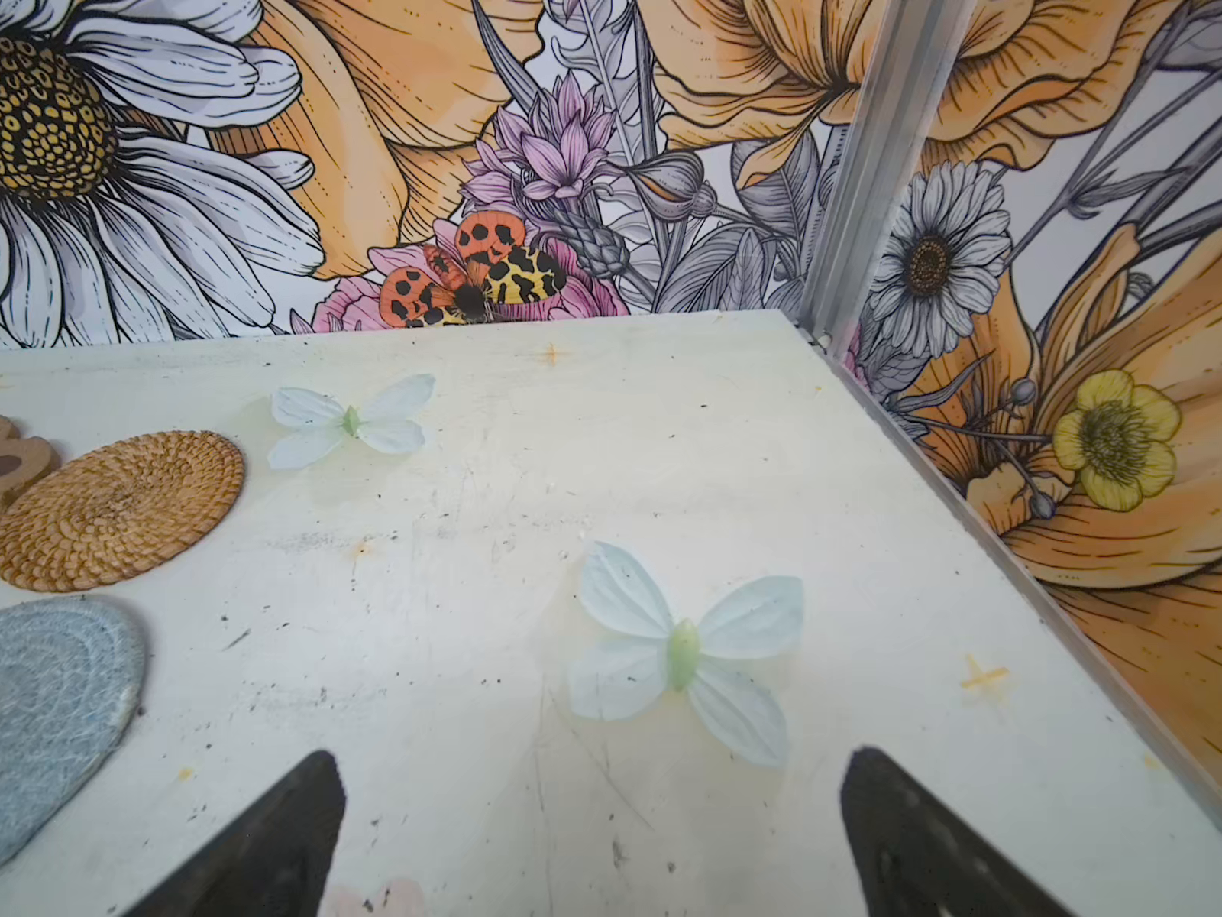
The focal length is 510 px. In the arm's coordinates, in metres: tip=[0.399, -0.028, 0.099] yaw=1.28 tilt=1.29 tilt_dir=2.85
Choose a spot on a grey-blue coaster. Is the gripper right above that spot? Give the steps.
Grey-blue coaster: at (4, 711)
Spot straight below the gripper: (585, 901)
Error right in the picture ≈ -0.221 m
Error up in the picture ≈ 0.054 m
Picture right, in the arm's axes = (cos(yaw), sin(yaw)) = (cos(1.28), sin(1.28)) = (0.287, 0.958)
Picture up, in the arm's axes = (-sin(yaw), cos(yaw)) = (-0.958, 0.287)
Move = error right × picture right + error up × picture up = -0.221 × (0.287, 0.958) + 0.054 × (-0.958, 0.287) = (-0.115, -0.196) m
Target = tip + move = (0.399, -0.028) + (-0.115, -0.196) = (0.284, -0.224) m
Distance to move = √((-0.115)² + (-0.196)²) = 0.227 m
Lined up (within 0.02 m)? 0.227 ≥ 0.02, so no
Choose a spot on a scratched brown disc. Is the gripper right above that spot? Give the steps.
Scratched brown disc: at (136, 501)
Spot straight below the gripper: (585, 901)
Error right in the picture ≈ -0.234 m
Error up in the picture ≈ 0.157 m
Picture right, in the arm's axes = (cos(yaw), sin(yaw)) = (cos(1.28), sin(1.28)) = (0.287, 0.958)
Picture up, in the arm's axes = (-sin(yaw), cos(yaw)) = (-0.958, 0.287)
Move = error right × picture right + error up × picture up = -0.234 × (0.287, 0.958) + 0.157 × (-0.958, 0.287) = (-0.218, -0.179) m
Target = tip + move = (0.399, -0.028) + (-0.218, -0.179) = (0.181, -0.207) m
Distance to move = √((-0.218)² + (-0.179)²) = 0.282 m
Lined up (within 0.02 m)? 0.282 ≥ 0.02, so no
